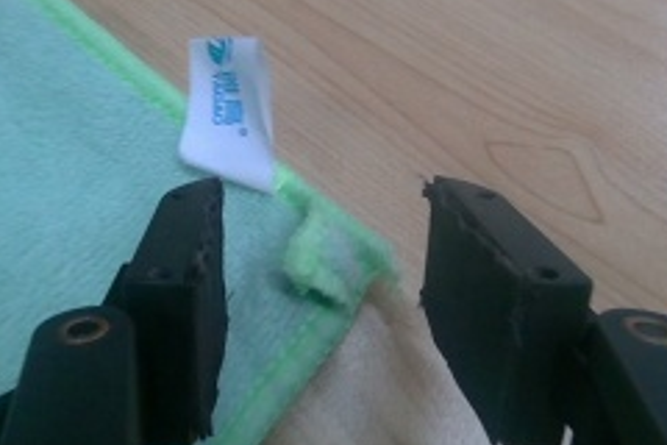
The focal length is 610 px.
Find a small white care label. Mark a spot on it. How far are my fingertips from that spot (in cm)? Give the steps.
Where the fingertips would meet: at (321, 238), depth ≈ 11.2 cm
Small white care label: at (229, 140), depth ≈ 14.6 cm
Forward = object depth - fingertip depth = 14.6 - 11.2 = 3.4 cm
Right of the fingertips ≈ -1.9 cm
Down from the fingertips ≈ -2.1 cm
Total distance = √(forward² + right² + down²) = √(3.4² + (-1.9)² + (-2.1)²) = 4.4 cm
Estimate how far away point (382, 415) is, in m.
0.121
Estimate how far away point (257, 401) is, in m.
0.122
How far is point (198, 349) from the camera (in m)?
0.076
